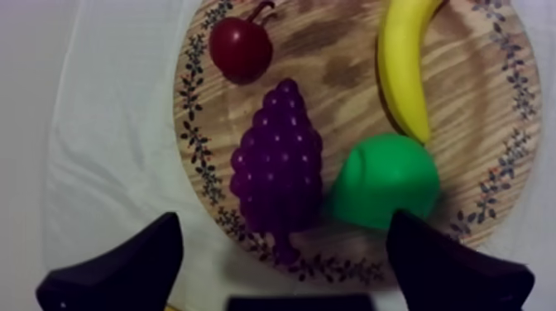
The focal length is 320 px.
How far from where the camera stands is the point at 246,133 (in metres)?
0.236

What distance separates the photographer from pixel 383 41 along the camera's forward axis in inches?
8.26

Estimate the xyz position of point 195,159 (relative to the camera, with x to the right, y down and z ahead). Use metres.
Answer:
(-0.077, 0.001, 0.293)

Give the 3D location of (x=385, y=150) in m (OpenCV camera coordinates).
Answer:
(0.068, -0.004, 0.194)

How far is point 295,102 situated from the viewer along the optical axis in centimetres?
23.9

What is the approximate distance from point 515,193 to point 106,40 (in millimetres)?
468

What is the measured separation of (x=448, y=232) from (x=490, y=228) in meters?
0.037

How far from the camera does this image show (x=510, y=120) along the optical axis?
8.02 inches

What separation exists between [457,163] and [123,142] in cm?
33.9

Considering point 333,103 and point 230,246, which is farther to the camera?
point 230,246

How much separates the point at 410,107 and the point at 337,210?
0.091 m

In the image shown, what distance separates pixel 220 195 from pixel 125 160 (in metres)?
0.137

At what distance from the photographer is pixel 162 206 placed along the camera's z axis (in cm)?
32.3

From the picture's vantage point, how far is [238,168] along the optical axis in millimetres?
235

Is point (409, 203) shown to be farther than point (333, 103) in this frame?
No

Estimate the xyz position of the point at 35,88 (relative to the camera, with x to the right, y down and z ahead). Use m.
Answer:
(-0.345, -0.098, 0.352)

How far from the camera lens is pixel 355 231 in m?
0.253

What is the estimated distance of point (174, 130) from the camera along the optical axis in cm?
29.9

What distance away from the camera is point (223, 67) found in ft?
0.826

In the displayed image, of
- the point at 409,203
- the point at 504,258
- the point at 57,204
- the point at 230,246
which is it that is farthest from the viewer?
the point at 57,204

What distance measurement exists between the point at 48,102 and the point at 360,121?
0.426 m

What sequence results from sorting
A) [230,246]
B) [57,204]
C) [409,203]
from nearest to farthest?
1. [409,203]
2. [230,246]
3. [57,204]

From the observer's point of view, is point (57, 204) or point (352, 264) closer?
point (352, 264)
